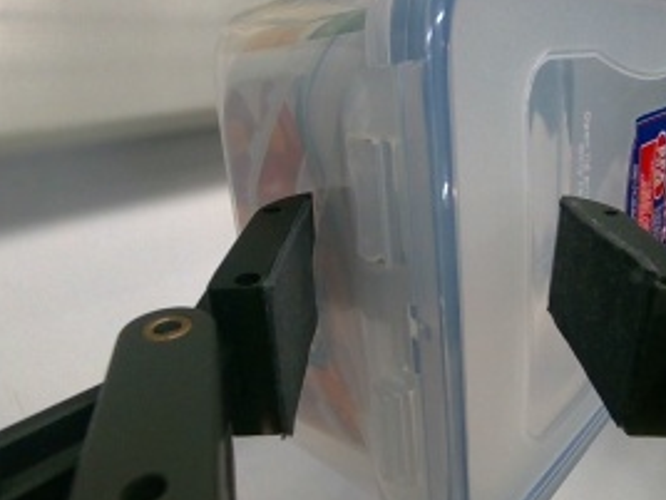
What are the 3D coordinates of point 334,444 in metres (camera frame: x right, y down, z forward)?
(0.001, 0.049, 0.138)

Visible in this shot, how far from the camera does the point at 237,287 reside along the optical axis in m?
0.080

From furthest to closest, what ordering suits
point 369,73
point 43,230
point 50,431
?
point 43,230
point 369,73
point 50,431

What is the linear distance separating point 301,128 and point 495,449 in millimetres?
84

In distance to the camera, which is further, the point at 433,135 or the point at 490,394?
the point at 490,394

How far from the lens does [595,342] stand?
0.088m

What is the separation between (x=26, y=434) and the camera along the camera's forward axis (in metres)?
0.072

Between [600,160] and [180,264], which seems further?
[180,264]

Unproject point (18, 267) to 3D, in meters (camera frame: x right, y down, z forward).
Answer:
(-0.118, 0.007, 0.220)

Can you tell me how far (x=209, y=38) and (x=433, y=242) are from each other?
0.922 ft

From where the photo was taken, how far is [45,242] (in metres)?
0.230

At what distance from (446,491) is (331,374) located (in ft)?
0.123

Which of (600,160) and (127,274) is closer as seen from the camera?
(600,160)

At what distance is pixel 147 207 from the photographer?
26.0 centimetres

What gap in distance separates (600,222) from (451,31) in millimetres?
42

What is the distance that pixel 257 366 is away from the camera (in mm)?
82

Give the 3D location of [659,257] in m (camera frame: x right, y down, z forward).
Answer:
(0.051, 0.001, 0.078)

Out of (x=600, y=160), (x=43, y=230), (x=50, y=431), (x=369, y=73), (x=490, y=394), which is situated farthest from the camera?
(x=43, y=230)

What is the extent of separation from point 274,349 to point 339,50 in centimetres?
5.7

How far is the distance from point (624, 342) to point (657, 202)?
0.129 meters

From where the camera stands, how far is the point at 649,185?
17.5 centimetres

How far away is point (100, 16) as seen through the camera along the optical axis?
30.0 centimetres

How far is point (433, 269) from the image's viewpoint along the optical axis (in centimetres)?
9.4
